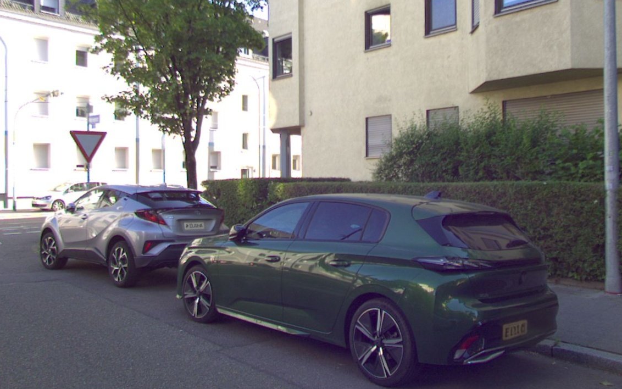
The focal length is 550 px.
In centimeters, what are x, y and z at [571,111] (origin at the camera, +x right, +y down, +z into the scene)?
(492, -153, 1030)

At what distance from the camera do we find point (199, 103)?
19827mm

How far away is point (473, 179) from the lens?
9768 mm

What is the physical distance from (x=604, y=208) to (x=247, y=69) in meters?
39.1

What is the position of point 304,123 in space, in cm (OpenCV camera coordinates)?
(-18, -203, 1591)

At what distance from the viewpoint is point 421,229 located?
165 inches

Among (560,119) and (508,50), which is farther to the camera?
(508,50)

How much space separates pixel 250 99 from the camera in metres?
44.2

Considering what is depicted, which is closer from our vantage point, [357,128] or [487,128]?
[487,128]

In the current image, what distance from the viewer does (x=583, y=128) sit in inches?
400

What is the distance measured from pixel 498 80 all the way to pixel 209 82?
11515 mm

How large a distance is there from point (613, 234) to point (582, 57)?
12.2ft

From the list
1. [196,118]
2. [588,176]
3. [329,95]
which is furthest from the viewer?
[196,118]

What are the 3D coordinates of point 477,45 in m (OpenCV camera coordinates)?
(3.40, -2.96, 11.03)

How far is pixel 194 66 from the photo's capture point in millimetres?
18549

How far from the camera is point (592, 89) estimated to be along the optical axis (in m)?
9.99

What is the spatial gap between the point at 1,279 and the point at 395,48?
964cm

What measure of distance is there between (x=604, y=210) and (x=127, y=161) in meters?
33.2

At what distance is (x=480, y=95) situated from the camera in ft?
38.3

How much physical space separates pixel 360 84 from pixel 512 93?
4282 mm

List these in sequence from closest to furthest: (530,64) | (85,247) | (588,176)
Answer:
(588,176), (85,247), (530,64)

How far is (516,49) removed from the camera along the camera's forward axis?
9968mm

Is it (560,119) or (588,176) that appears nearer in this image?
(588,176)
